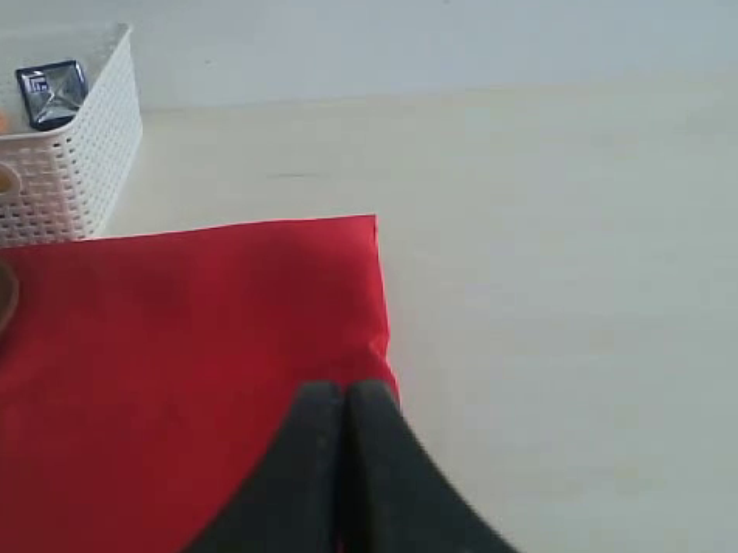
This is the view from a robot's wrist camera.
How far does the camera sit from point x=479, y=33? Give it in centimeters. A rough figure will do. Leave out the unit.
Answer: 65
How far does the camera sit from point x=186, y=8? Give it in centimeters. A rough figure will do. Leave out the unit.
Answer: 63
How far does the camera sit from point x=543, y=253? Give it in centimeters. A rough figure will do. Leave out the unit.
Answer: 47
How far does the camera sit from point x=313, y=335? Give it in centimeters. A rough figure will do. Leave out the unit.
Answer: 40
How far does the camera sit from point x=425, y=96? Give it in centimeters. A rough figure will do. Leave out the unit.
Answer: 67
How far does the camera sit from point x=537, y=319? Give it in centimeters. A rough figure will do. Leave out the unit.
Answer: 42
